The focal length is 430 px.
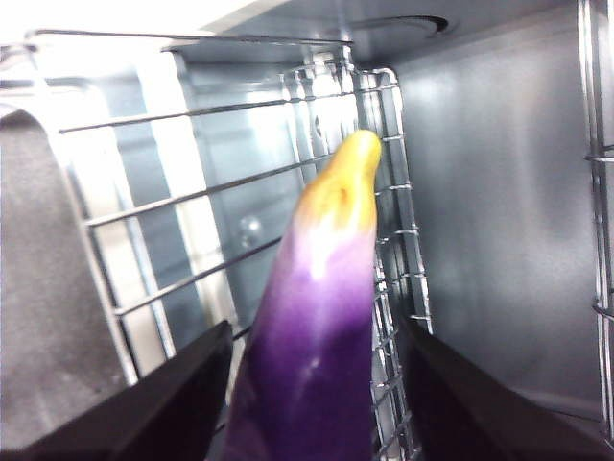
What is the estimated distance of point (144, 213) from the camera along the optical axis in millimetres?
152

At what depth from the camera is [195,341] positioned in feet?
0.348

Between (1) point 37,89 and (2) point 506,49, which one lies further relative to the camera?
(2) point 506,49

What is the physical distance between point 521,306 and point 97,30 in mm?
270

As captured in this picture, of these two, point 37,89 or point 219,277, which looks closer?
point 37,89

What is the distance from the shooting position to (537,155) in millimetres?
246

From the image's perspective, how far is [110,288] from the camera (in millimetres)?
138

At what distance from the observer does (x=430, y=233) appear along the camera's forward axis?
0.296 m

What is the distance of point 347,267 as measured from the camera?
0.118 meters

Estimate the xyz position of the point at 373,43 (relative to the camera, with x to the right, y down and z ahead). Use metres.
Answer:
(0.030, -0.095, 0.222)

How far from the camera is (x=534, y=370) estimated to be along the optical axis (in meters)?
0.285

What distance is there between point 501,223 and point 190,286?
0.634 ft

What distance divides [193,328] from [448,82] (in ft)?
0.660

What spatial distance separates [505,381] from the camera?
298 millimetres

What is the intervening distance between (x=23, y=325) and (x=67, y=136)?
72 mm

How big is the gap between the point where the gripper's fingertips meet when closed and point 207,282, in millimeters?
63

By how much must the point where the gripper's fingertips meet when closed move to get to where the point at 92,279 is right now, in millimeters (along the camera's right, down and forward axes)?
(-89, -10, 49)

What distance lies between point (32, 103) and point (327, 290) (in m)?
0.112

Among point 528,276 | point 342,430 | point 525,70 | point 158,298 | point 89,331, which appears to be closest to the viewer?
point 342,430

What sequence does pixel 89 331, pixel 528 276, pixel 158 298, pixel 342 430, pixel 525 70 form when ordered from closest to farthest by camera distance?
pixel 342 430 < pixel 158 298 < pixel 89 331 < pixel 525 70 < pixel 528 276

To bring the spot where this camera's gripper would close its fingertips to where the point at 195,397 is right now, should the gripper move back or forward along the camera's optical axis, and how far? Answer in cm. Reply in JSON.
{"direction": "back", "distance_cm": 3.0}

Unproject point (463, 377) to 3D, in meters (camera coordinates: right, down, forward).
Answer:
(0.030, 0.030, 0.086)

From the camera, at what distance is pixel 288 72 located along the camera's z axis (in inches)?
9.35

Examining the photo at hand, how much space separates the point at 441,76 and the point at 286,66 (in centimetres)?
9.5

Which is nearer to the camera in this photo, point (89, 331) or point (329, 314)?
point (329, 314)

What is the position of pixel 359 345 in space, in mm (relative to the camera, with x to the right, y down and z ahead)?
(12, 31, 116)

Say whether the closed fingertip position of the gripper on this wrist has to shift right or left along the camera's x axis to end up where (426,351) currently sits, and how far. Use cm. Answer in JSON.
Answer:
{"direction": "right", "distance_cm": 2.4}
